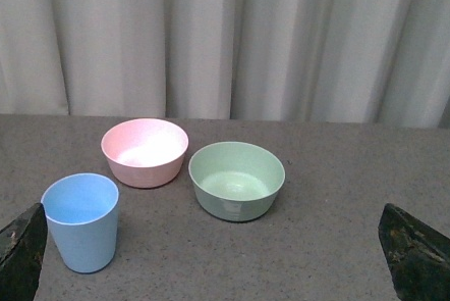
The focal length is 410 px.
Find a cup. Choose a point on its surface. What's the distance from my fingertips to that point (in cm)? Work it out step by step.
Where the fingertips would meet: at (203, 214), depth ≈ 10.0 cm
Cup: at (81, 202), depth ≈ 44.9 cm
Ahead = object depth - fingertip depth = 44.9 - 10.0 = 34.9 cm
Right of the fingertips ≈ -10.7 cm
Down from the fingertips ≈ 6.5 cm
Distance = √(ahead² + right² + down²) = √(34.9² + (-10.7)² + 6.5²) = 37.1 cm
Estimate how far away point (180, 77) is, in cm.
69.2
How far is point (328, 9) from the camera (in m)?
0.652
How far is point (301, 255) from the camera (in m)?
0.444
